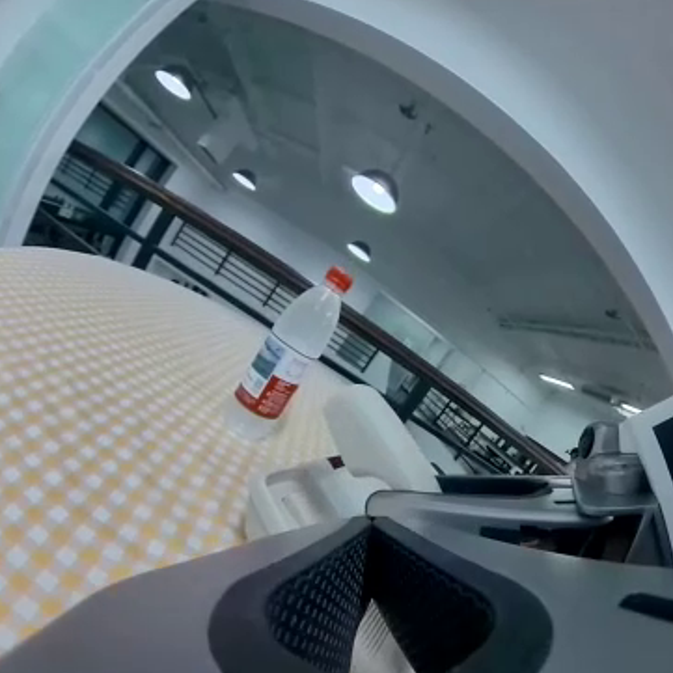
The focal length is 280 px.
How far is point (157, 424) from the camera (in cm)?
23.7
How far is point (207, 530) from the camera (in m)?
0.18
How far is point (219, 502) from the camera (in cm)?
21.1
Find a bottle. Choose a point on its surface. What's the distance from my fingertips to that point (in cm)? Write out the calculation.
Where the fingertips would meet: at (388, 505), depth ≈ 11.0 cm
Bottle: at (302, 332), depth ≈ 30.0 cm
Forward = object depth - fingertip depth = 30.0 - 11.0 = 19.0 cm
Right of the fingertips ≈ -8.0 cm
Down from the fingertips ≈ -10.1 cm
Straight-line distance = √(forward² + right² + down²) = √(19.0² + (-8.0)² + (-10.1)²) = 23.0 cm
